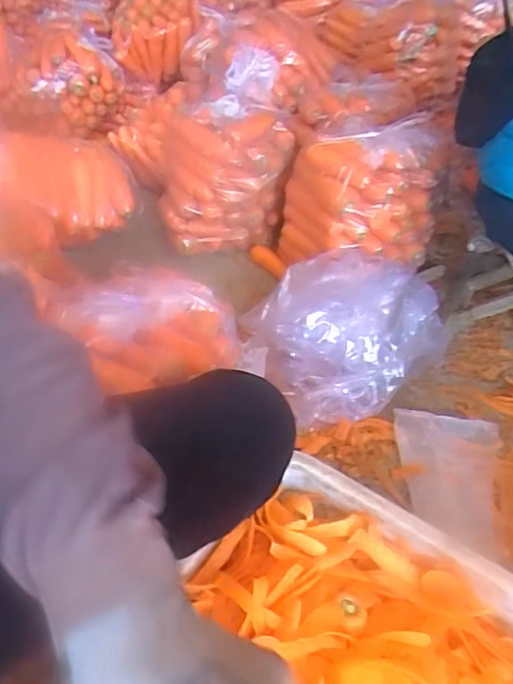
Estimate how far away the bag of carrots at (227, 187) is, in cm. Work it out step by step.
Edges: (206, 104), (206, 251)
Real span ≈ 31.7 cm
Apparent span = 251 - 104 = 147 px
Focal length ≈ 540 px
Distance = focal length · real span / apparent span = 540 · 31.7 / 147 = 116.4 cm
